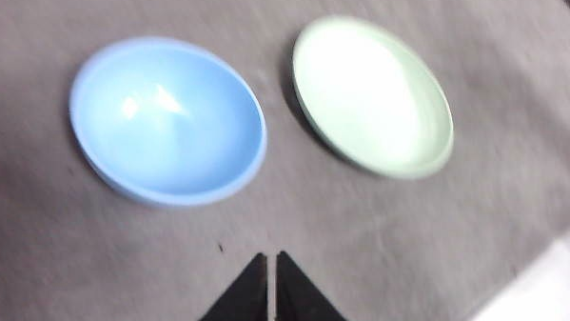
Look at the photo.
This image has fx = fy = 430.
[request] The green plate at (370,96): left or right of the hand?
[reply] The green plate lies to the gripper's right.
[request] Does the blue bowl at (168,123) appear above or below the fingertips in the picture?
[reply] The blue bowl at (168,123) appears above the fingertips in the picture.
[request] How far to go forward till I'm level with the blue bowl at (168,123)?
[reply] For the fingertips to be even with the blue bowl, the arm must advance 245 millimetres.
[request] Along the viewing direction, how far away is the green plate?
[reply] The depth of the green plate is 491 millimetres.
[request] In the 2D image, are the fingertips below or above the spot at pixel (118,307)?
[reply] In the 2D image, the fingertips are above the spot at pixel (118,307).
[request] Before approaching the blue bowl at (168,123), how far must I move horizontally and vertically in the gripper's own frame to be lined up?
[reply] To center the blue bowl at (168,123) on the tool axis, the gripper moves 88 millimetres to the left and 26 millimetres down.
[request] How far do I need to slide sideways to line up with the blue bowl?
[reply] Measured sideways from the fingers, the position of the blue bowl is 88 millimetres to the left.
